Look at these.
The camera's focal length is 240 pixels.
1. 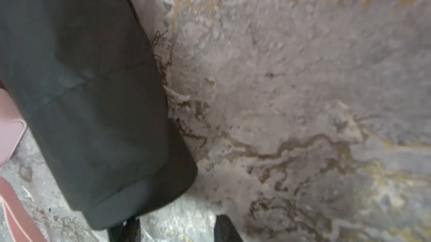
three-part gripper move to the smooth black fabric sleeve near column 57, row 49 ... left 45 millimeters, then up 62 millimeters, then forward 21 millimeters
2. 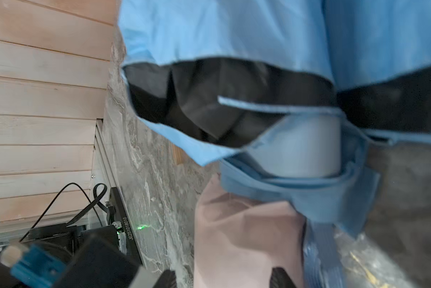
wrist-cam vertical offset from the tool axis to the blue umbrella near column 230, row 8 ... up 90 millimeters
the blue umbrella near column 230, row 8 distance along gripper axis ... 13 millimeters
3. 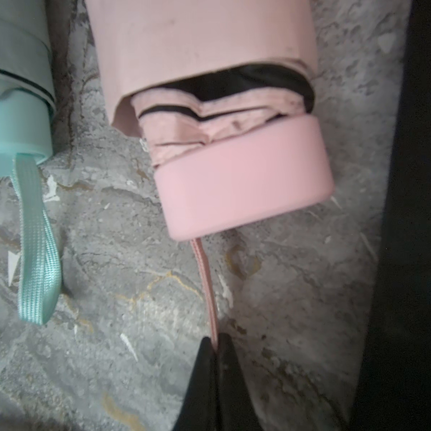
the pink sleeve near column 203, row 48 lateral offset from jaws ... left 5 millimeters
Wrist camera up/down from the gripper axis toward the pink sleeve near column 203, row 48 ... up
